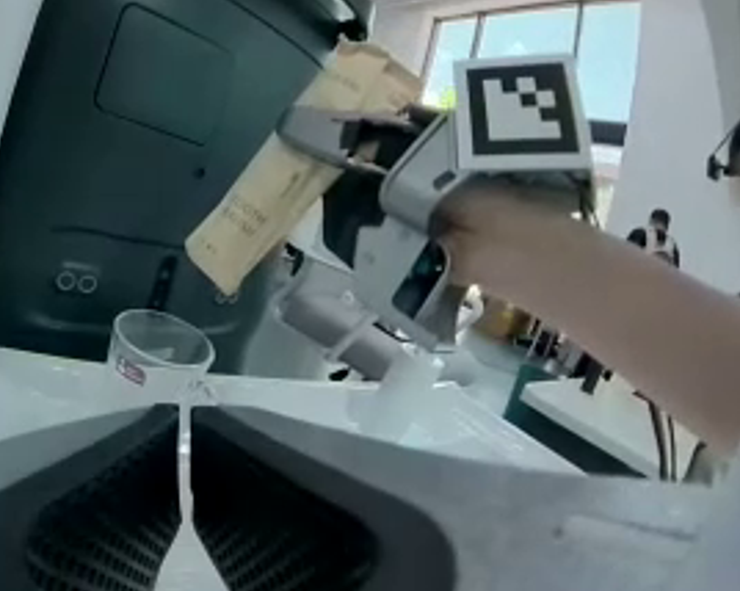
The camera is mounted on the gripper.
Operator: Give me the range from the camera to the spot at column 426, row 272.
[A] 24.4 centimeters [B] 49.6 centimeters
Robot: A
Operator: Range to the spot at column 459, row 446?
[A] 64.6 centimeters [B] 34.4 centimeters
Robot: A
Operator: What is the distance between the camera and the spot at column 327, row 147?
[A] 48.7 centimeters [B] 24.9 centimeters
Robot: B
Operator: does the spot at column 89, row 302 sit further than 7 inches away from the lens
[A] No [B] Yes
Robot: B
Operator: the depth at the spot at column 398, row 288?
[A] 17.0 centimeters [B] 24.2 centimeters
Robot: B
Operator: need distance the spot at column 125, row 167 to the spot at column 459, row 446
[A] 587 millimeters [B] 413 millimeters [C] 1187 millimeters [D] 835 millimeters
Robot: A
